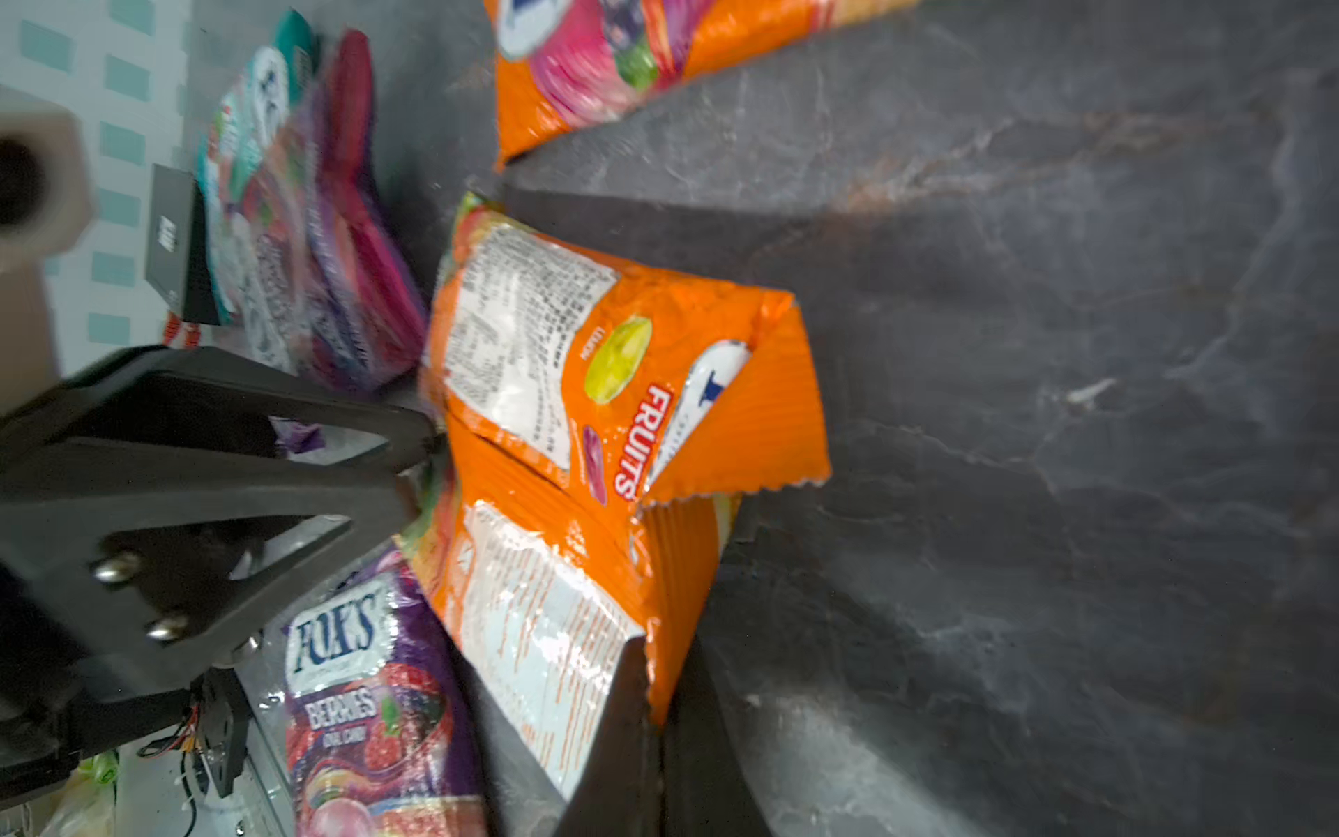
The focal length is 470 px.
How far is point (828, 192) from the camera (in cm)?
10.6
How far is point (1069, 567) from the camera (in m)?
0.082
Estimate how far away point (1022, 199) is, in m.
0.086
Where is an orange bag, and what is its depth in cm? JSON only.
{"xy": [621, 385], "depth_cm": 9.5}
